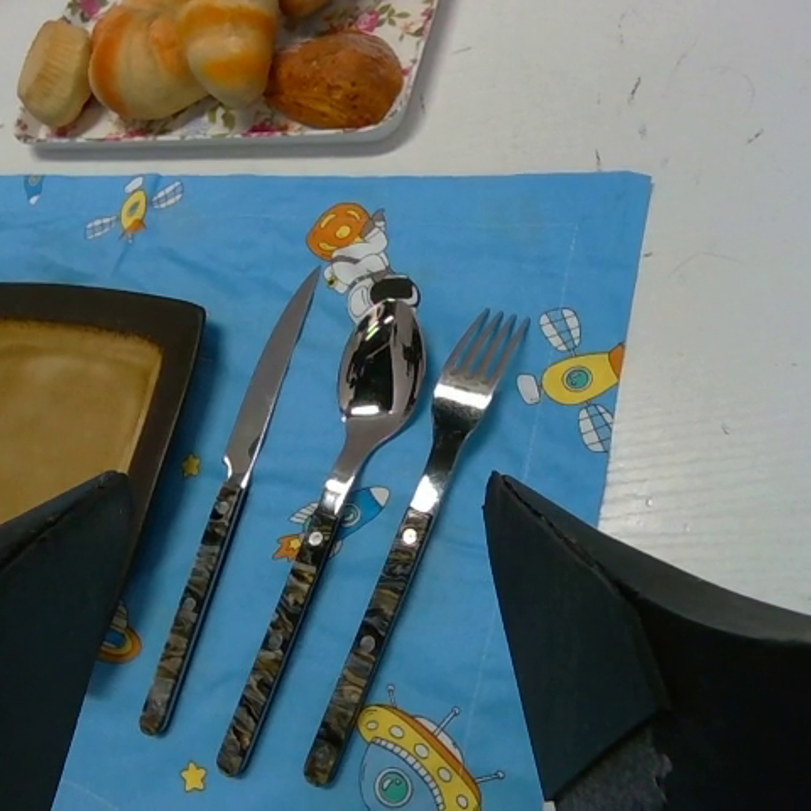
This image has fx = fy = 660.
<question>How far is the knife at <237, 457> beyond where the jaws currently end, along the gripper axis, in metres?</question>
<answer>0.107</answer>
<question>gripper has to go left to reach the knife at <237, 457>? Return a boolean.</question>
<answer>true</answer>
